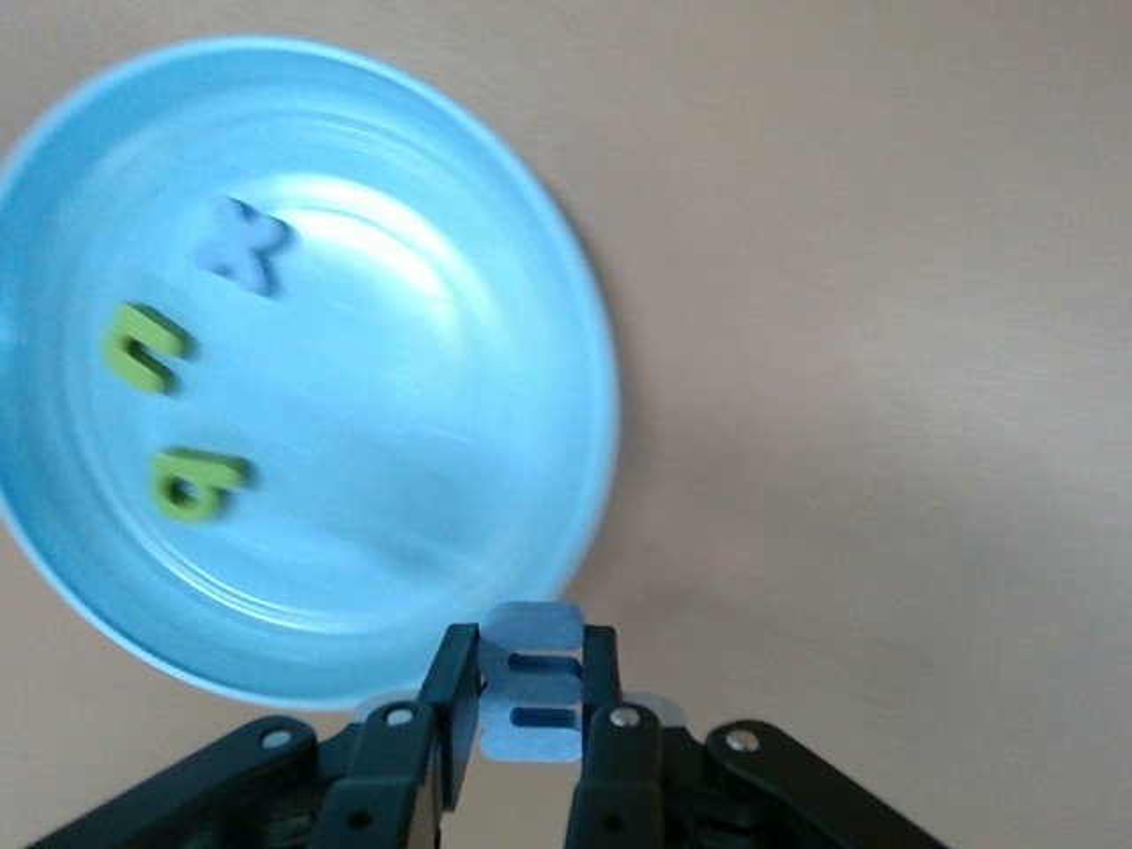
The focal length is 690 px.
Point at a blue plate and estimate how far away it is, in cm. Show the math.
Pixel: (407, 390)
Edges: (309, 43), (309, 708)
Span in pixels = 708 - 43 = 665 px
Real span ≈ 19.7 cm
Distance = focal length × real span / span in pixels = 690 × 19.7 / 665 = 20.4 cm
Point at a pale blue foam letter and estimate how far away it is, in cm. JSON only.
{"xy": [531, 694], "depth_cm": 15.1}
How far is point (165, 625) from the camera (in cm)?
23.0
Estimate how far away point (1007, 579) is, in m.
0.224
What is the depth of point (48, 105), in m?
0.216
